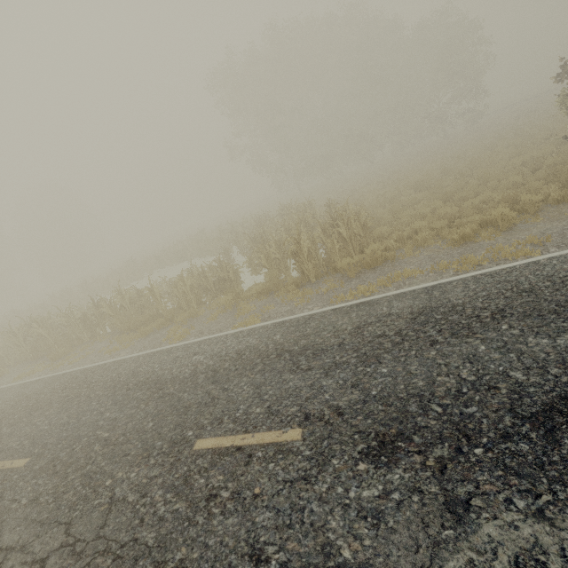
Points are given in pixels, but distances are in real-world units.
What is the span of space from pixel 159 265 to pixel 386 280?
970 inches

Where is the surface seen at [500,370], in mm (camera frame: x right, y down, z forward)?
(2783, 1110, 3643)

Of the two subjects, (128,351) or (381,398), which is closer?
(381,398)

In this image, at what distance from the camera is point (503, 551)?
2.23m

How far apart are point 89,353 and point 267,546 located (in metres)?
11.3

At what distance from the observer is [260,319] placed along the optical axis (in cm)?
828

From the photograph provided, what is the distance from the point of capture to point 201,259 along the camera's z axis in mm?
25828

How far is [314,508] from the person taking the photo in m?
3.00

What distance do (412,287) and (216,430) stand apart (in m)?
5.06

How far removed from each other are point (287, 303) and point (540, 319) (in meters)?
5.75

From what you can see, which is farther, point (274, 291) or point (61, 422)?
point (274, 291)

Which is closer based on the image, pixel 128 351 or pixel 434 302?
pixel 434 302

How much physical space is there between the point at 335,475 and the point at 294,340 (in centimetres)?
315

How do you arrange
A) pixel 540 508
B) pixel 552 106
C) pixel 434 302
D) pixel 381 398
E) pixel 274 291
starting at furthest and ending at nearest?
pixel 552 106 → pixel 274 291 → pixel 434 302 → pixel 381 398 → pixel 540 508

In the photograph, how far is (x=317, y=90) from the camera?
32.5 m

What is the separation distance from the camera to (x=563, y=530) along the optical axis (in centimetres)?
221

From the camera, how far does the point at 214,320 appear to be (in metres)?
9.60

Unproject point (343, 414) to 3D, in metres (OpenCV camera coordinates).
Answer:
(0.82, 1.80, 3.93)

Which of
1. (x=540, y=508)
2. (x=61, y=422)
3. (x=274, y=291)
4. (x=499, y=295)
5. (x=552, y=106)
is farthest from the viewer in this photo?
(x=552, y=106)

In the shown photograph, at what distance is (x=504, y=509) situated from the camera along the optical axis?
8.00ft

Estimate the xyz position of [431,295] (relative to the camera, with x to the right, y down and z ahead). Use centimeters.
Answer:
(306, 23, 589)

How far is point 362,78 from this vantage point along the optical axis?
97.7 ft
